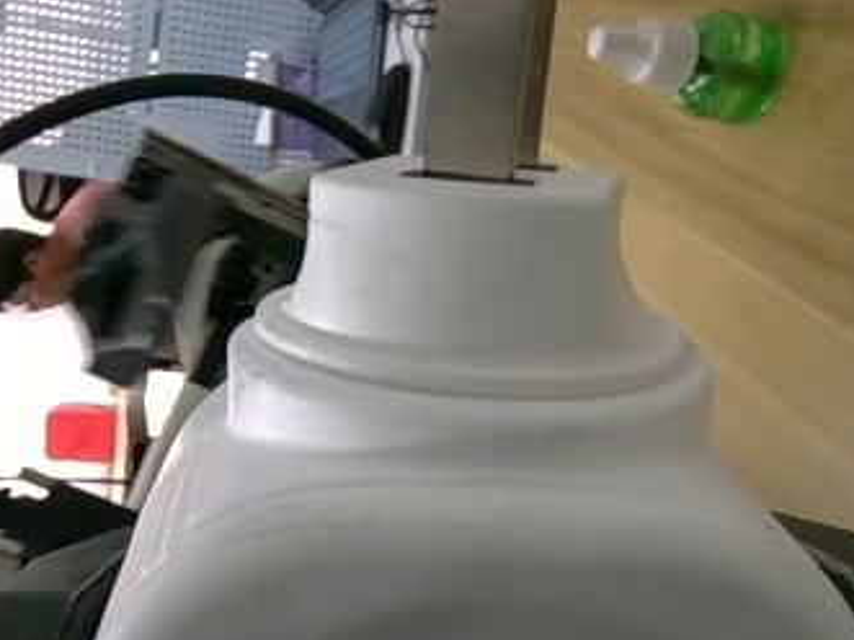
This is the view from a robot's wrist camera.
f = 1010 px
**Question:** What would you say the width of the bottle @ (723, 60) is in centimetres?
**Answer:** To fit around the bottle @ (723, 60), the fingers should spread 3.7 cm.

**Question:** I'd like the real length of the bottle @ (723, 60), please. Use centimetres.
**Answer:** Measured along its longest side, the bottle @ (723, 60) is about 7.1 cm.

**Question:** please estimate depth for the white cap @ (654, 52)
Use centimetres.
**Answer:** The white cap @ (654, 52) lies at roughly 40.1 cm from the camera.

